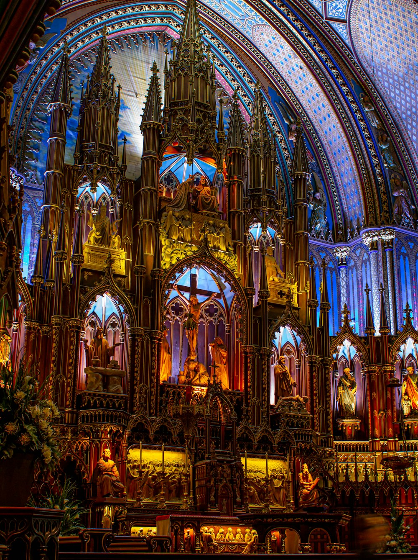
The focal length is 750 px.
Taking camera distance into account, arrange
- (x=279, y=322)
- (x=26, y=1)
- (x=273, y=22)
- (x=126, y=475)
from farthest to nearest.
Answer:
(x=273, y=22) > (x=279, y=322) > (x=126, y=475) > (x=26, y=1)

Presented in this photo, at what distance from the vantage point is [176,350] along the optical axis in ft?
92.2

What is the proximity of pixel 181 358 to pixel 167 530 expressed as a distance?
33.0 ft

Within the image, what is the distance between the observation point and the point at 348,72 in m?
35.3

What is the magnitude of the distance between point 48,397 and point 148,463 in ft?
13.1

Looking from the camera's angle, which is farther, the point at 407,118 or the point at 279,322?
the point at 407,118

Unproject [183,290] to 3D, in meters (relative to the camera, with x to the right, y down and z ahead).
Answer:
(-0.99, 0.39, 28.69)

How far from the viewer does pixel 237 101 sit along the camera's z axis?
3428 centimetres

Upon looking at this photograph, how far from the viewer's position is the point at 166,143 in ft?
97.9

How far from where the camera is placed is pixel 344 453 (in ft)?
93.5

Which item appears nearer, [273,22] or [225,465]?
[225,465]

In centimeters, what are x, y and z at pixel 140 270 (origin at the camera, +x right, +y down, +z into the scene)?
(-244, -35, 2673)

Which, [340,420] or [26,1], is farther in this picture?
[340,420]

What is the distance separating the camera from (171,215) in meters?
28.8

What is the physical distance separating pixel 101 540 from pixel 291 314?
13781 millimetres

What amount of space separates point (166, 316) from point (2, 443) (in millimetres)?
16709

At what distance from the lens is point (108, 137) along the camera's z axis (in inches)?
1156

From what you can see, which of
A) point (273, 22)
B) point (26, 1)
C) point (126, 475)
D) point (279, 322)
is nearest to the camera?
point (26, 1)

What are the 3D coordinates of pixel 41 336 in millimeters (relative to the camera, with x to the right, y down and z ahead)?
(-5510, 1846, 24547)

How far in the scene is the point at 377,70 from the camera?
35656 mm

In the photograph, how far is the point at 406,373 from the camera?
29719 millimetres

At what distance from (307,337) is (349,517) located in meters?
10.6

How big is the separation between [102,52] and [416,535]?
22323mm
